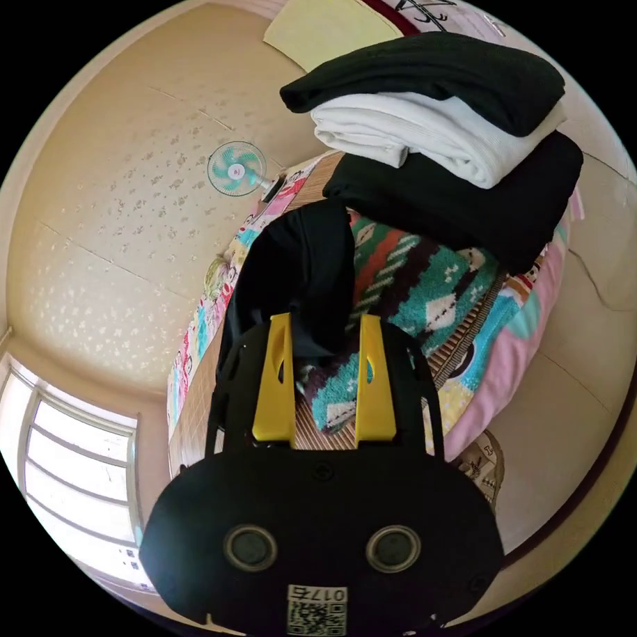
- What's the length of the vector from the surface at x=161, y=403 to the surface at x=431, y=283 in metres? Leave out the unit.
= 3.30
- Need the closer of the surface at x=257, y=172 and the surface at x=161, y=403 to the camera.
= surface at x=257, y=172
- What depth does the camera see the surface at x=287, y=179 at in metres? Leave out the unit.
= 1.45
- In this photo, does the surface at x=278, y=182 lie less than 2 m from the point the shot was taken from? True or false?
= True.
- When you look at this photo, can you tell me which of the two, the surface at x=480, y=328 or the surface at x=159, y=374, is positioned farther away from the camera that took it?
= surface at x=159, y=374
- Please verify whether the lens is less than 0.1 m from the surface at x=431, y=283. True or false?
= False.
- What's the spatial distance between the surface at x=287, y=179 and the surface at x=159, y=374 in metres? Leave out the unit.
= 2.80
